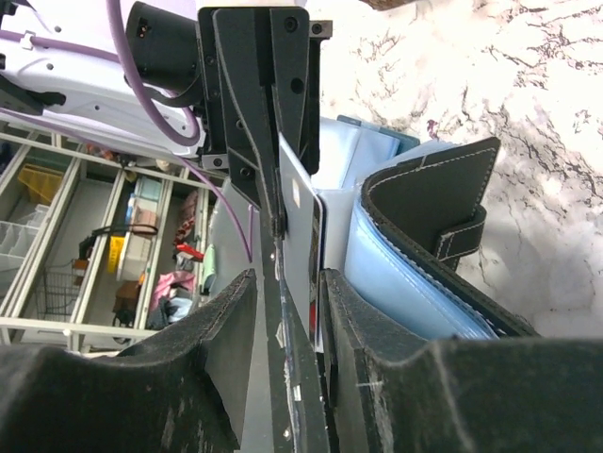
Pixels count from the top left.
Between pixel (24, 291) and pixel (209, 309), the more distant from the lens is pixel (24, 291).
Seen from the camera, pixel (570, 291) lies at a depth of 6.7 inches.
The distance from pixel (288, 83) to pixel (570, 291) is 6.8 inches.
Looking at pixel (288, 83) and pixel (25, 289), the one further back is pixel (25, 289).
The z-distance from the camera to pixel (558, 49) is 7.8 inches.
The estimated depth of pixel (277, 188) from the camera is 7.2 inches.
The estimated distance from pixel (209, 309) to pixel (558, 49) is 8.9 inches.
